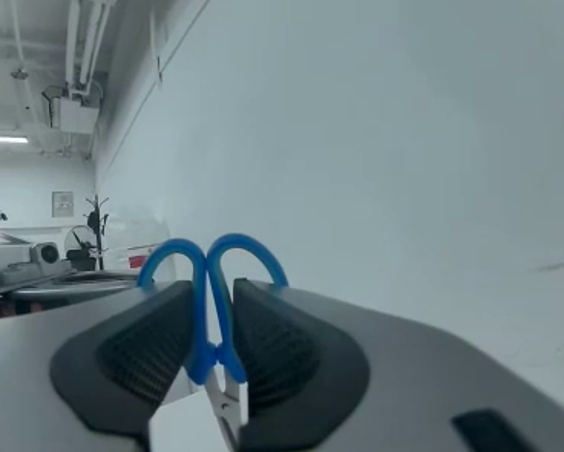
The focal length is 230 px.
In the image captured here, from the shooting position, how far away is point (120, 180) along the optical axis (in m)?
1.767

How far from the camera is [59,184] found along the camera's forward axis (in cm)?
306.1

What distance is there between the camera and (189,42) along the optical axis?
75.8 centimetres

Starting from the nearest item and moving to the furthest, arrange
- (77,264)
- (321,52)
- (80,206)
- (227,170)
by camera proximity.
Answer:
(321,52)
(227,170)
(77,264)
(80,206)

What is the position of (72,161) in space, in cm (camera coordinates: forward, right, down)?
(321.2, -405.8, -109.8)

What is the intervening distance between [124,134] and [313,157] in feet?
6.038

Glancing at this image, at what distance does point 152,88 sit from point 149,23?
61.2 cm

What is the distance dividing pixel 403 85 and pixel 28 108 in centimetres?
396.1

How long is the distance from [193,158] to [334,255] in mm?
651

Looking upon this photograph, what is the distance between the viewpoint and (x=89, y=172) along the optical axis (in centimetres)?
347.8

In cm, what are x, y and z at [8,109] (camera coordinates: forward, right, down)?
(148.0, -375.0, -144.6)

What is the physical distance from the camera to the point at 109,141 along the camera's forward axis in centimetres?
205.9

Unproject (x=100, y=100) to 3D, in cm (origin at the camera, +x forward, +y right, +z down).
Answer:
(185.3, -206.0, -141.2)

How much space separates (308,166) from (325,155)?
1.92 inches

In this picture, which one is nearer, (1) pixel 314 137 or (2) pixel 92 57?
(1) pixel 314 137

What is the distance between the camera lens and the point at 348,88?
0.434m

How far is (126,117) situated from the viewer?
1.504 meters

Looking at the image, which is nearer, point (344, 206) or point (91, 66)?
point (344, 206)

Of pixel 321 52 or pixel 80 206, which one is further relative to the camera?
pixel 80 206

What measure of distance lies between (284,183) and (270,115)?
18.5 centimetres

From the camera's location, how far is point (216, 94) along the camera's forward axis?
696 millimetres

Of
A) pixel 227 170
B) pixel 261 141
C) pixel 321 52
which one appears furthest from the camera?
pixel 227 170

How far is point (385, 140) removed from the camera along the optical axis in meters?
0.417
